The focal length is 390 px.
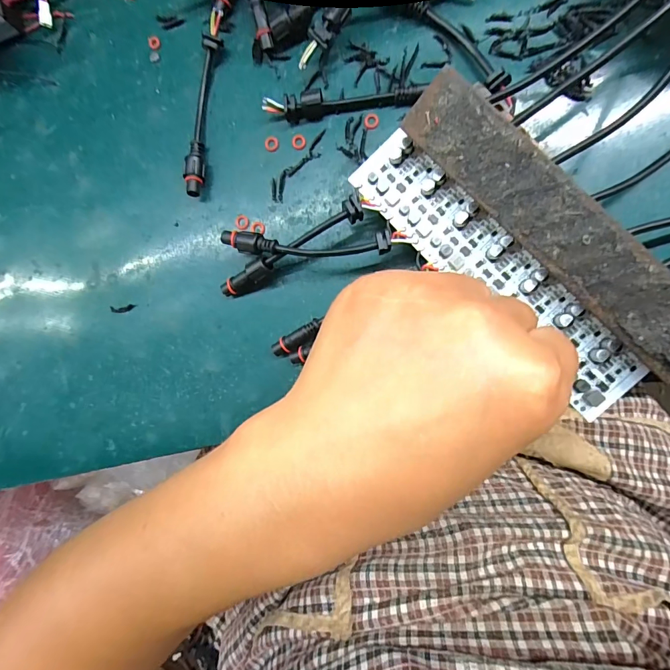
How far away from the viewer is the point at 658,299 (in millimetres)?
165

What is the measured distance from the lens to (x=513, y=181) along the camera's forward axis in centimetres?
17.4

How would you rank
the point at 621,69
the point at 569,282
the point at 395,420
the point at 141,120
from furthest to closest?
1. the point at 141,120
2. the point at 621,69
3. the point at 569,282
4. the point at 395,420

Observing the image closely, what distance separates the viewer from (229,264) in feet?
0.788

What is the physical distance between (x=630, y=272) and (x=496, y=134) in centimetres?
8.3

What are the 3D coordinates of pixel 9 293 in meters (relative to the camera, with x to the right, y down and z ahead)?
(-0.223, -0.028, 0.263)

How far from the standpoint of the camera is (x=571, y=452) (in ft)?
0.939

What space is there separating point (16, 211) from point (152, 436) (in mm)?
180

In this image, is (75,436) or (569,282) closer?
(569,282)

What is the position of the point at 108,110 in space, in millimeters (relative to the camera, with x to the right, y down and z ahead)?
(-147, -146, 248)

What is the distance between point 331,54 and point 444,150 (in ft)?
0.352

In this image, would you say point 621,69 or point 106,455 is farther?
point 106,455

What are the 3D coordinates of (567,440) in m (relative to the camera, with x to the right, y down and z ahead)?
(0.172, 0.078, 0.288)

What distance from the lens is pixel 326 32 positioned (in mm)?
209

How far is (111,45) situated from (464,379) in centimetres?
30.4

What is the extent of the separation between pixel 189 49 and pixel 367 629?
364mm

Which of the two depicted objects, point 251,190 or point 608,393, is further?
point 251,190

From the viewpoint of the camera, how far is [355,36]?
225 millimetres

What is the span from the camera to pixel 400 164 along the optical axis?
0.205 meters

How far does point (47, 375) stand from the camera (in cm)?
25.6

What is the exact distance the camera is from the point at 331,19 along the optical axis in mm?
207

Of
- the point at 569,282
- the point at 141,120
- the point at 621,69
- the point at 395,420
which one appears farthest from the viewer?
the point at 141,120

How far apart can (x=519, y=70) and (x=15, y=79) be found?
0.322m
